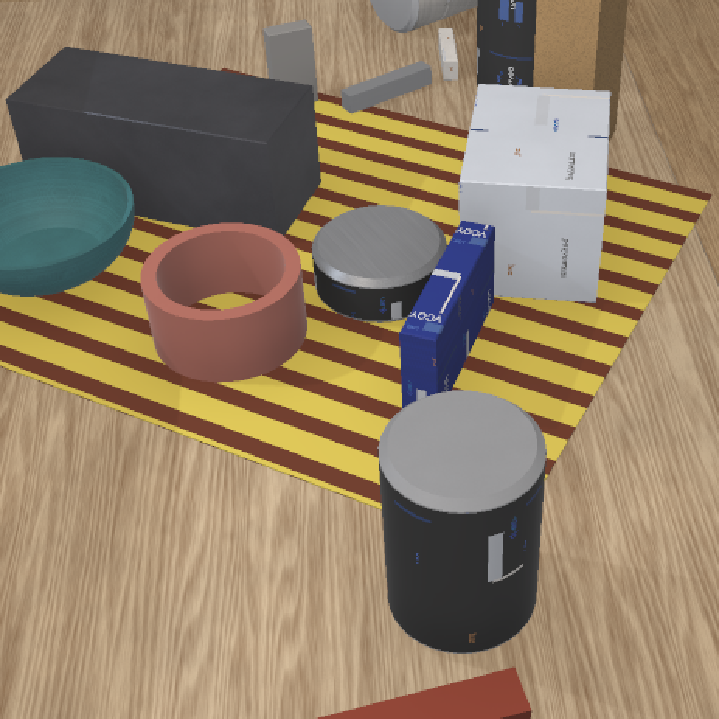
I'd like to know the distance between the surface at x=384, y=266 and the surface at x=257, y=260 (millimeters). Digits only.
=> 82
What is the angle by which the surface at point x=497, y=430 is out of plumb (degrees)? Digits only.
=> 90
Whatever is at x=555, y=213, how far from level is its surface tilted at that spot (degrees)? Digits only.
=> 90
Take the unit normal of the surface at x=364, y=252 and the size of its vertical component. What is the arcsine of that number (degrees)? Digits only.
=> 90
